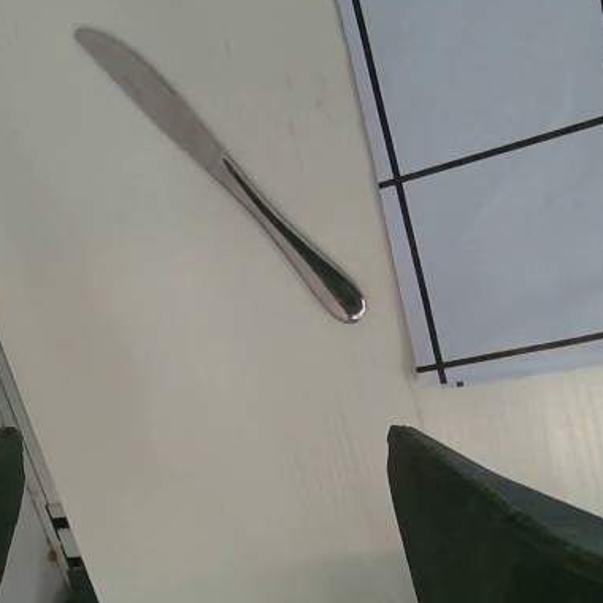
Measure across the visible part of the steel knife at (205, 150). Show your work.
Physical span ≈ 18.6 cm
Opposite edges: (93, 29), (360, 317)
Span in the image = √((360 − 93)² + (317 − 29)²) = 393 px
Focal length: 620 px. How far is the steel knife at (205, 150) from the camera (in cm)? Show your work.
Depth = focal length × physical span ÷ span in the image = 620 × 18.6 ÷ 393 = 29.3 cm
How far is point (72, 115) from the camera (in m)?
0.307
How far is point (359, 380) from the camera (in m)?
0.293
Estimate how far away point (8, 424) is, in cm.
44.3
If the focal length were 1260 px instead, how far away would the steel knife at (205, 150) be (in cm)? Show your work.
Depth = focal length × physical span ÷ span in the image = 1260 × 18.6 ÷ 393 = 59.6 cm
